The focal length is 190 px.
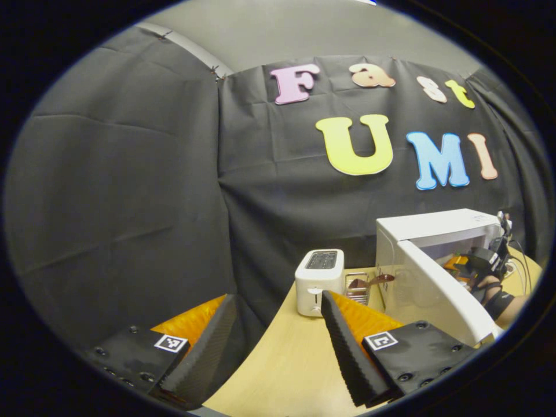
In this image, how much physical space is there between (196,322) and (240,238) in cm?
78.4

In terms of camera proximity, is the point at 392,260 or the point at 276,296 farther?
the point at 276,296

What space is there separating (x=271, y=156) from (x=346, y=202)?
404mm

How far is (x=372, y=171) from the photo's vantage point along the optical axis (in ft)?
2.339

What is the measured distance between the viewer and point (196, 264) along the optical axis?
0.616 meters

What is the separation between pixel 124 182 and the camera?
41.7 centimetres

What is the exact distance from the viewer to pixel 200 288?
59.9cm

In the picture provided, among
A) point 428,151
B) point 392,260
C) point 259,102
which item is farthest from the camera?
point 259,102

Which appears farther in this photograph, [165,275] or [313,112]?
[313,112]

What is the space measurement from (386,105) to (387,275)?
0.891 meters

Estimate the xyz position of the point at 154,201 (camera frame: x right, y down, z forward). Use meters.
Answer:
(-0.405, -0.027, 0.514)

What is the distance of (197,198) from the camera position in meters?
0.689

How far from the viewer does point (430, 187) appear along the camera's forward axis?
2.149 ft

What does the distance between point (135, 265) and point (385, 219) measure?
85.9 cm

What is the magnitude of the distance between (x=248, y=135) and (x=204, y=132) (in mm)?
219

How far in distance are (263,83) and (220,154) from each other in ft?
1.864

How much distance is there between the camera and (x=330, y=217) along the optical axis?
2.499 ft

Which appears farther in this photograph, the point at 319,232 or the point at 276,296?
the point at 276,296

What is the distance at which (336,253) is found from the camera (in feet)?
1.937

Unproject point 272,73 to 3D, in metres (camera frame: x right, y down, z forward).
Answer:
(-0.031, -0.944, 0.847)

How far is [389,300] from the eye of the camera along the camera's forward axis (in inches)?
14.85

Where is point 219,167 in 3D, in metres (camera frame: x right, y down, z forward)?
(-0.286, -0.227, 0.851)

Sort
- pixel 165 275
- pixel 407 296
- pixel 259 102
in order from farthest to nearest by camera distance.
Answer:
1. pixel 259 102
2. pixel 165 275
3. pixel 407 296
